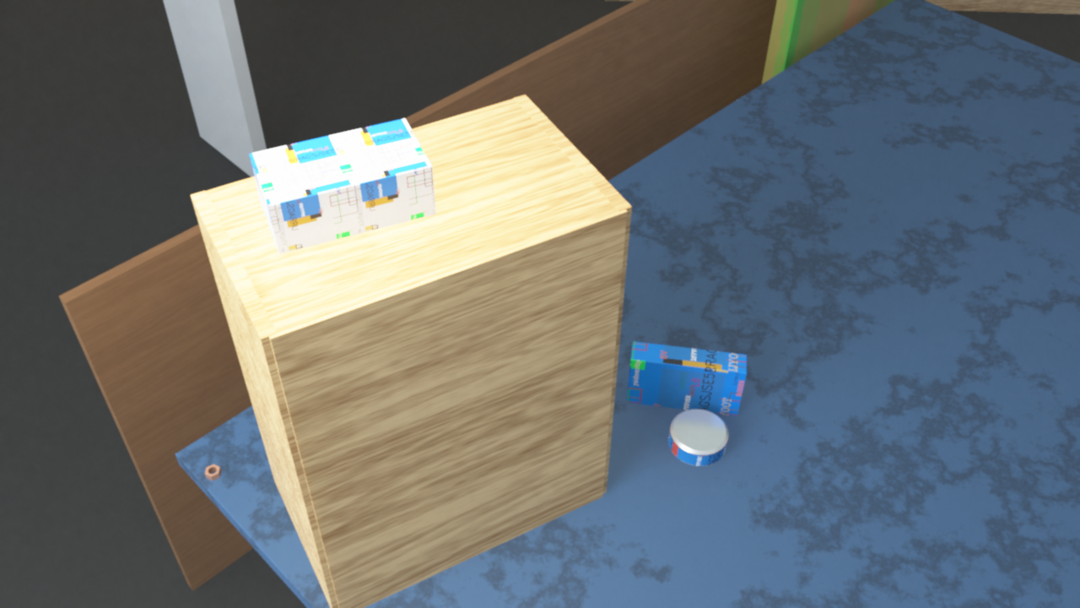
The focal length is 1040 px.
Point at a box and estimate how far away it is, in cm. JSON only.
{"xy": [343, 185], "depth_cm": 102.7}
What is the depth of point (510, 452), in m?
1.28
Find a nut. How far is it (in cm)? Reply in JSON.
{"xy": [211, 469], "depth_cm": 149.4}
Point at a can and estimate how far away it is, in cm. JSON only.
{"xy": [698, 437], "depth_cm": 150.3}
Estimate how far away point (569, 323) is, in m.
1.18
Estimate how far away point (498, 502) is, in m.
1.34
